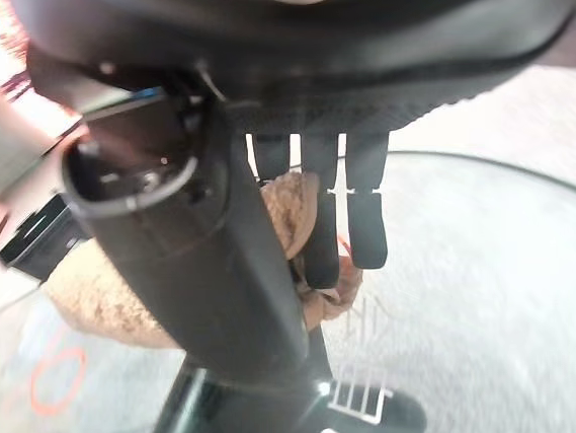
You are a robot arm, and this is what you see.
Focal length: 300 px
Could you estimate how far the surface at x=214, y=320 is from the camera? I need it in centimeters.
7.9
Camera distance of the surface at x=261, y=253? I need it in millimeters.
76
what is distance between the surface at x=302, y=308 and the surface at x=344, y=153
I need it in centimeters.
5.5
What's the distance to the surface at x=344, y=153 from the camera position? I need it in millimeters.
103
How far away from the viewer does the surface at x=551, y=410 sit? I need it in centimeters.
33.9
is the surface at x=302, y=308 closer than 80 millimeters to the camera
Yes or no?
No.
